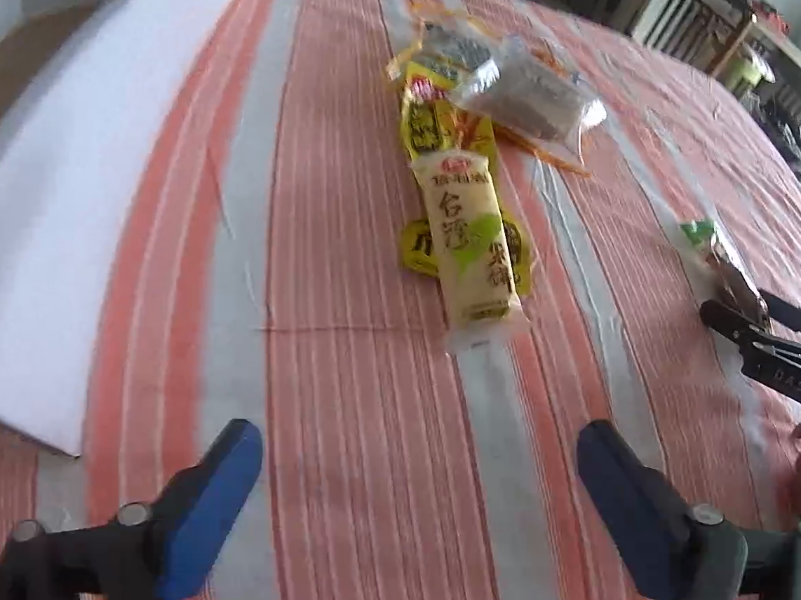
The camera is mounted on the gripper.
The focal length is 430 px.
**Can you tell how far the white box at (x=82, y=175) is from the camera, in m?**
I'd estimate 0.134 metres.

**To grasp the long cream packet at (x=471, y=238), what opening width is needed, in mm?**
I'd say 37 millimetres.

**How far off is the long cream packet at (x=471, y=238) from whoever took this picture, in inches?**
It's about 8.0 inches away.

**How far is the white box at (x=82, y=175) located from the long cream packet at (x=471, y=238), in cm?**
roughly 18.1 centimetres

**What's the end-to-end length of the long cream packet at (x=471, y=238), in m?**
Around 0.101 metres, longest side.

